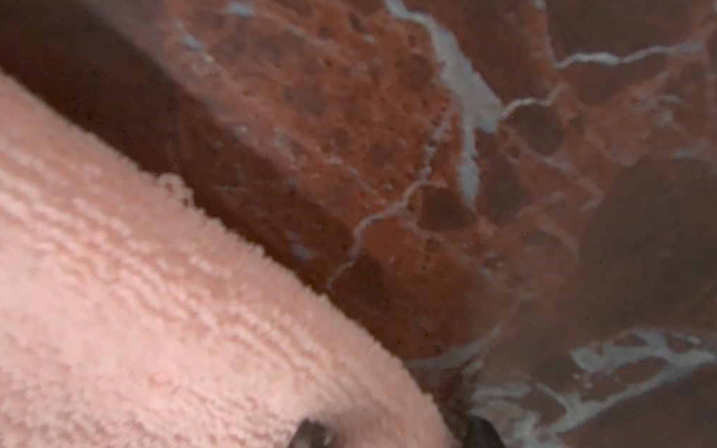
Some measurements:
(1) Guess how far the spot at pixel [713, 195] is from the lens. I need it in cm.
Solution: 8 cm
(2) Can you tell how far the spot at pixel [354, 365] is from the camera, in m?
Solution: 0.09 m
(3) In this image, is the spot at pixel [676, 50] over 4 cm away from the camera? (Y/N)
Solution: Y
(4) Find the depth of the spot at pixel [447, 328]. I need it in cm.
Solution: 9 cm
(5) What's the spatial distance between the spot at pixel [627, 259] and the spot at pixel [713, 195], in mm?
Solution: 18 mm
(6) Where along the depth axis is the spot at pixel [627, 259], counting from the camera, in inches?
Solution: 3 in
